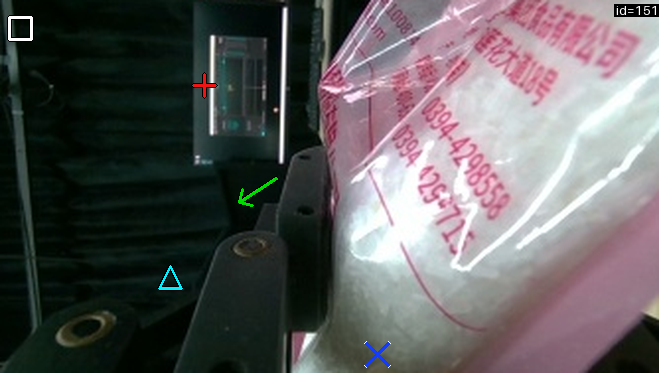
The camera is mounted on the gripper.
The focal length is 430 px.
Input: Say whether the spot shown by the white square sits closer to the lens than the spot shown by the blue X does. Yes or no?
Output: No.
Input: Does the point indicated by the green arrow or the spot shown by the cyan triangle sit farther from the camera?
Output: The spot shown by the cyan triangle.
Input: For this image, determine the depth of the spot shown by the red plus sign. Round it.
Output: ~159 cm.
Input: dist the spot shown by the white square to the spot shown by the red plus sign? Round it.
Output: ~82 cm.
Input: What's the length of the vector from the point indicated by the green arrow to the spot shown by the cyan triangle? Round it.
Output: ~60 cm.
